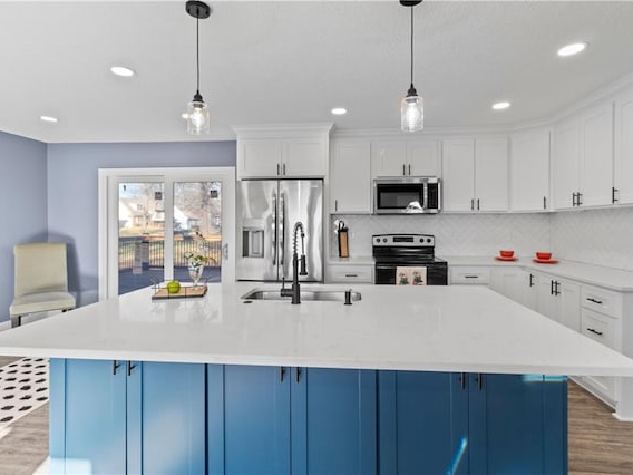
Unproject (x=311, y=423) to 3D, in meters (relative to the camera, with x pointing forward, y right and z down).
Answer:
(1.45, -0.02, 0.73)

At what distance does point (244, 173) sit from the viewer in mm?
4172

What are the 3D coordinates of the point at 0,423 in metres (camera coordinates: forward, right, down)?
(2.55, -2.13, 1.25)

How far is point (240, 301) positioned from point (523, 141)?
357cm

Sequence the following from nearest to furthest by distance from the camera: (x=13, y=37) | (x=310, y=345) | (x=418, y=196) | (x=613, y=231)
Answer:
(x=310, y=345) → (x=13, y=37) → (x=613, y=231) → (x=418, y=196)

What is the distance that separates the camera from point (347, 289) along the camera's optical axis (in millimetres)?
2304

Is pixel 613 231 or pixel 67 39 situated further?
pixel 613 231

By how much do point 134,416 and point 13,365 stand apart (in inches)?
116

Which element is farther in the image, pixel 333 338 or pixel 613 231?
pixel 613 231

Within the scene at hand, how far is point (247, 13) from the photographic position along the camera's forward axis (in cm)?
197

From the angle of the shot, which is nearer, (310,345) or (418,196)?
(310,345)

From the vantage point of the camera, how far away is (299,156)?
409 centimetres

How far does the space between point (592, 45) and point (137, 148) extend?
480cm

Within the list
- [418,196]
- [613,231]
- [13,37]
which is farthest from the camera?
[418,196]

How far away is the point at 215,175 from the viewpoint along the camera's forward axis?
473 centimetres

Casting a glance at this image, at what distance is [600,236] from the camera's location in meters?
3.44

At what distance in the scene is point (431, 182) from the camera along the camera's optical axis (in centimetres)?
410

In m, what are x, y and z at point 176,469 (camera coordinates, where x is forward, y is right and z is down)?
(1.52, -0.57, 0.94)

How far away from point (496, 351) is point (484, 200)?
3.28 metres

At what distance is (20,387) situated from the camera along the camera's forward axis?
10.1ft

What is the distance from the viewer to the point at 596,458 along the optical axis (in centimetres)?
209

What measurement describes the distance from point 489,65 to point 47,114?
4.06m

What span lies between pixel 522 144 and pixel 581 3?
2.33m
